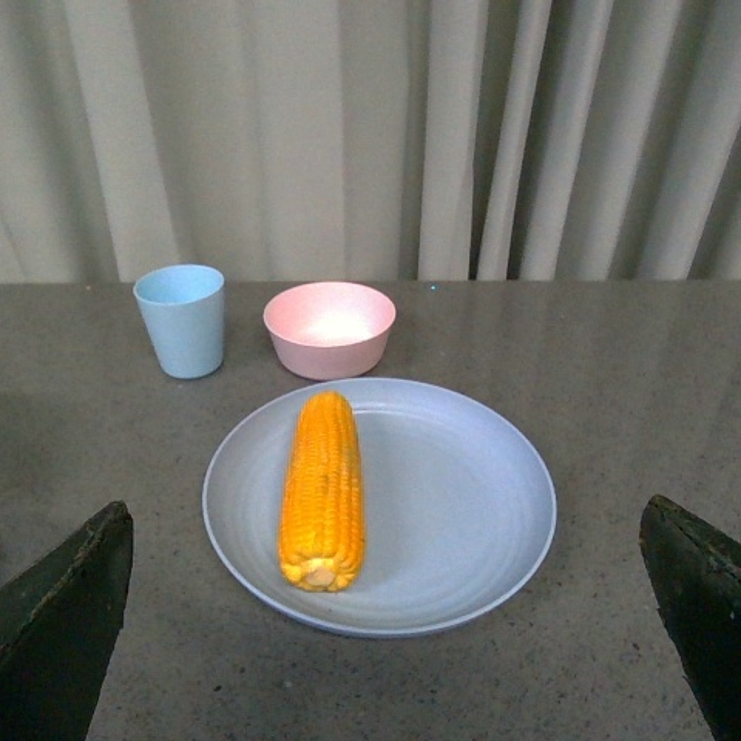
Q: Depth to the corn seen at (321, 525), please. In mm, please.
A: The corn seen at (321, 525) sits about 342 millimeters away.
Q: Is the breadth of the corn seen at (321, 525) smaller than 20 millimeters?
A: no
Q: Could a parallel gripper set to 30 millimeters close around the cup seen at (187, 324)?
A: no
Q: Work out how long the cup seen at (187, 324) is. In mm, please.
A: That's around 101 millimeters.
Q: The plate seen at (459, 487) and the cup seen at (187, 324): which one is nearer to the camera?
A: The plate is nearer the lens.
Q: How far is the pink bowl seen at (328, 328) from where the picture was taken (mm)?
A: The depth is 598 millimeters.
